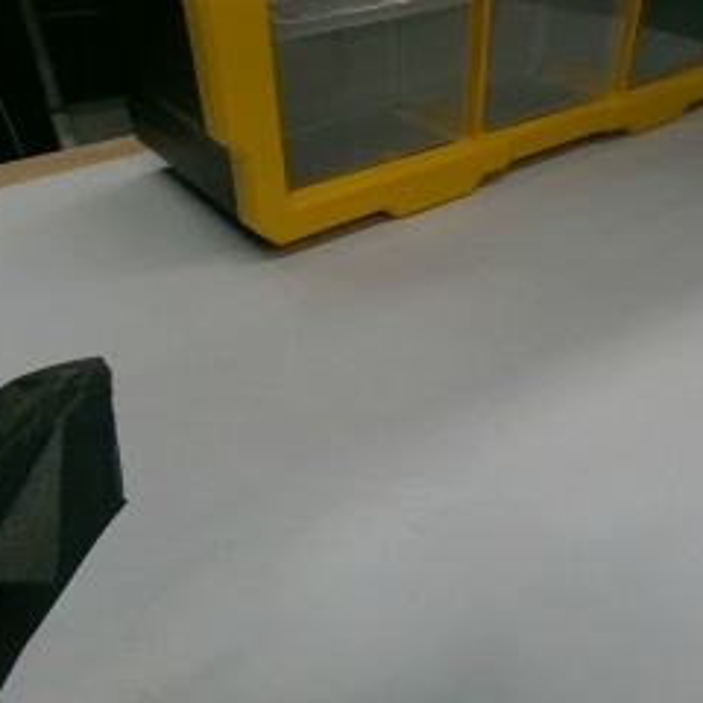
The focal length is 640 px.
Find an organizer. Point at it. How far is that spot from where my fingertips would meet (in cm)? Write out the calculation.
Where the fingertips would meet: pixel (424, 388), depth ≈ 11.2 cm
Organizer: pixel (332, 109), depth ≈ 28.0 cm
Ahead = object depth - fingertip depth = 28.0 - 11.2 = 16.8 cm
Right of the fingertips ≈ -2.4 cm
Down from the fingertips ≈ -11.3 cm
Straight-line distance = sqrt(ahead^2 + right^2 + down^2) = sqrt(16.8^2 + (-2.4)^2 + (-11.3)^2) = 20.4 cm
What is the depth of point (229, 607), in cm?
15.6
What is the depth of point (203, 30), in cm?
22.6
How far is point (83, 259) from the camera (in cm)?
29.7
